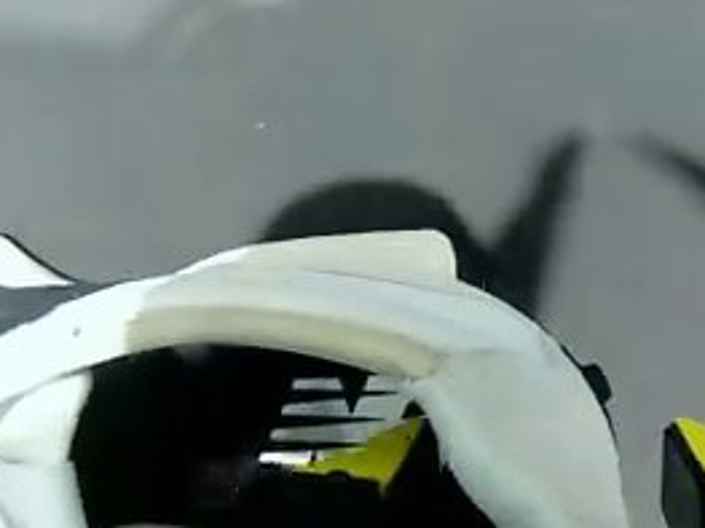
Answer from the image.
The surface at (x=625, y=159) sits 17.3 cm from the camera.
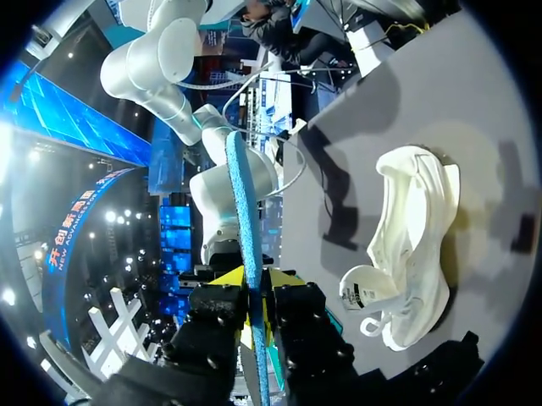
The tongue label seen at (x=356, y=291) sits 15.2 cm from the camera.
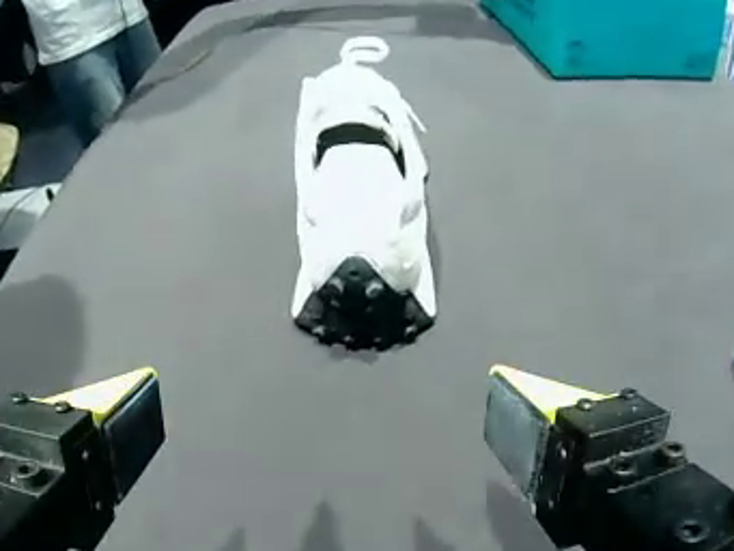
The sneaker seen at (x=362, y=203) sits 24.1 cm from the camera.
